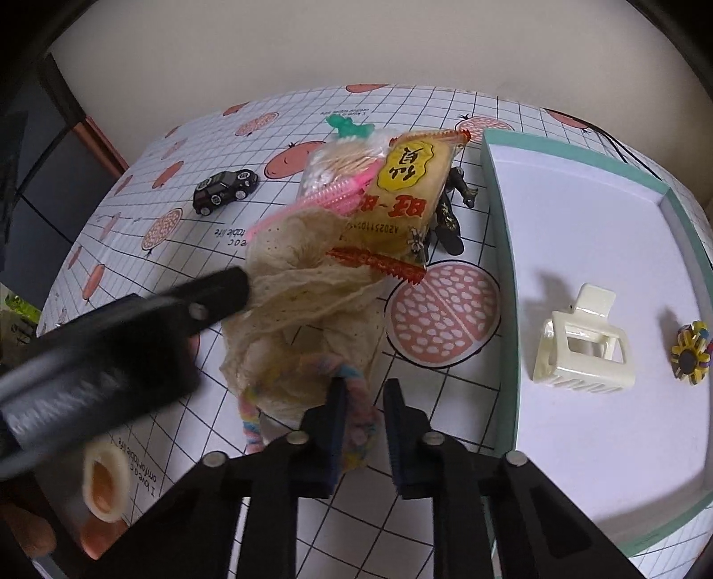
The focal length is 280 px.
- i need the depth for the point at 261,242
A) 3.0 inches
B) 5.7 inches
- B
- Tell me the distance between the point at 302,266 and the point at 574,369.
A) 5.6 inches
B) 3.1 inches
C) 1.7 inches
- A
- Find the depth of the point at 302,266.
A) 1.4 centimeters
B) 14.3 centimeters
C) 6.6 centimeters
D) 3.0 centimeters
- B
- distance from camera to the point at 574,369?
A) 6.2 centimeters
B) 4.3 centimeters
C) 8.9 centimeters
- C
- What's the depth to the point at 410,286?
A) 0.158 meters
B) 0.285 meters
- A
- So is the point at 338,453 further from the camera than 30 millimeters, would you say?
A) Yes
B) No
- A
